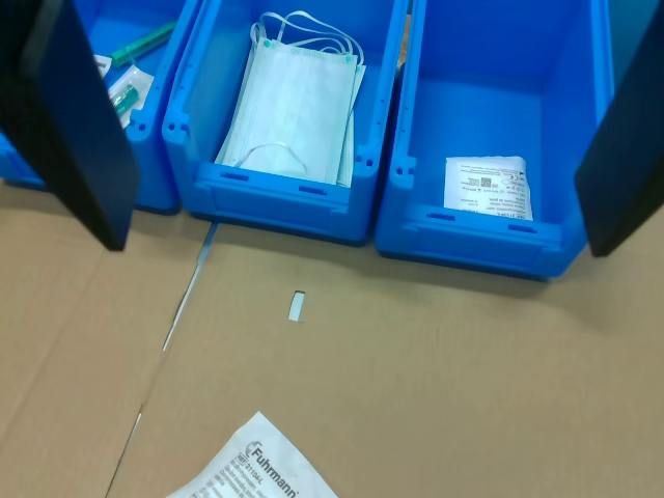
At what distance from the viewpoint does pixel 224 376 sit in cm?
44.1

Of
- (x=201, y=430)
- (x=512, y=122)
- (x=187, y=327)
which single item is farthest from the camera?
(x=512, y=122)

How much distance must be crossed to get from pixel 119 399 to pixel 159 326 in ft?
0.195

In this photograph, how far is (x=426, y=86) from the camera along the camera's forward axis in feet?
2.023

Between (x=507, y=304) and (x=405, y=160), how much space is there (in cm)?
15.3

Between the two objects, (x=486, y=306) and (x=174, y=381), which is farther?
(x=486, y=306)

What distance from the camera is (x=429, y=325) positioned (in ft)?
1.580

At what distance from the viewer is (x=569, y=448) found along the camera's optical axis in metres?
0.429

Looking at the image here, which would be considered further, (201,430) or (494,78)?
(494,78)

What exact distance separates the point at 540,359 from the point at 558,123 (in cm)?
20.2

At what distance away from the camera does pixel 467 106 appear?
60.5 cm

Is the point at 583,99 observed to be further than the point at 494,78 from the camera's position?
No

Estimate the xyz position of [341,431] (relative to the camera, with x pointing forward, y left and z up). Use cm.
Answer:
(42.3, -0.5, -12.1)

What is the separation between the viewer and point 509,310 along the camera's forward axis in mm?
496

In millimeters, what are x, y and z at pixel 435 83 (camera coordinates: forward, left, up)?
(619, -96, 158)

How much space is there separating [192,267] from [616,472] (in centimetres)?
33.1

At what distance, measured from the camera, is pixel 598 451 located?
429 mm

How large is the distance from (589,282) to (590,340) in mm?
56

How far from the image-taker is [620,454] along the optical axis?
0.429 m

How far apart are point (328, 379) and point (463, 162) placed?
0.218m

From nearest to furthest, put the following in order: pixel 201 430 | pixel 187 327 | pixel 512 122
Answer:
1. pixel 201 430
2. pixel 187 327
3. pixel 512 122

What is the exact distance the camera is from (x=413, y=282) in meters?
0.506

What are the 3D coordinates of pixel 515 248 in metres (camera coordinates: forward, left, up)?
(0.474, -0.133, -0.001)
